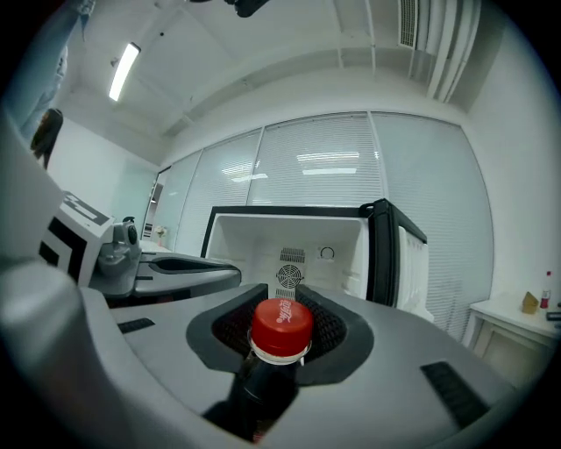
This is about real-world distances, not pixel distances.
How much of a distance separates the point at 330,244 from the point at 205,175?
67.55 inches

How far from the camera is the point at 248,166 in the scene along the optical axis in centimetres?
126.6

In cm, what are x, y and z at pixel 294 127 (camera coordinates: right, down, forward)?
(11.8, -90.9, 118.0)

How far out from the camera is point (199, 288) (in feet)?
0.296

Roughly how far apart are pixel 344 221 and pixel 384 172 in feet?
2.838

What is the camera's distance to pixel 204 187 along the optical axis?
146.3 centimetres

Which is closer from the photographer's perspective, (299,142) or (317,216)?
(317,216)

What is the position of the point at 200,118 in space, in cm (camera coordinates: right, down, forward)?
(-182.8, -217.0, 220.5)

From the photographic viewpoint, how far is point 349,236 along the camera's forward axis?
298 mm

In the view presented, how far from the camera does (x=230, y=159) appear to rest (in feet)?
4.617

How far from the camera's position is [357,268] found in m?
0.250

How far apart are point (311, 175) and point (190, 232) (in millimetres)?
1474

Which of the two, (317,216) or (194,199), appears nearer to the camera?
(317,216)

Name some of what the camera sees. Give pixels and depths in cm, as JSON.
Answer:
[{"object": "soda bottle", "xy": [280, 329], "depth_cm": 6.0}]

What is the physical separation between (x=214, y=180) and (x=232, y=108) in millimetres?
1442

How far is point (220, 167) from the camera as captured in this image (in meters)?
1.443

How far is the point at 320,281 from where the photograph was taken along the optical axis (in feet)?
1.339

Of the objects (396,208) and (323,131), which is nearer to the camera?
(396,208)
